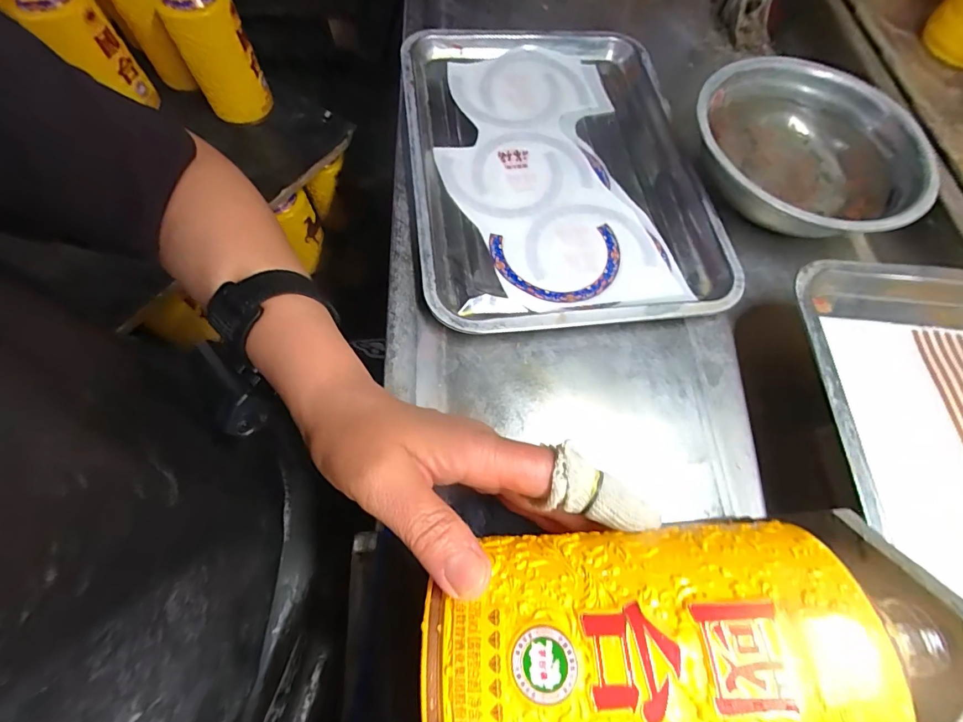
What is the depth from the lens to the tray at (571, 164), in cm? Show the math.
Edges: (419, 265), (741, 267)
Real span across the view ≈ 30.8 cm
Span in the image = sqrt((741 - 419)^2 + (267 - 265)^2) = 322 px
Focal length ≈ 430 px
Distance from the camera = focal length * real span / span in the image = 430 * 30.8 / 322 = 41.1 cm
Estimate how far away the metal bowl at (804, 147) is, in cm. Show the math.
Edges: (701, 151), (935, 151)
Real span across the view ≈ 21.5 cm
Span in the image = 935 - 701 = 234 px
Distance from the camera = focal length * real span / span in the image = 430 * 21.5 / 234 = 39.5 cm
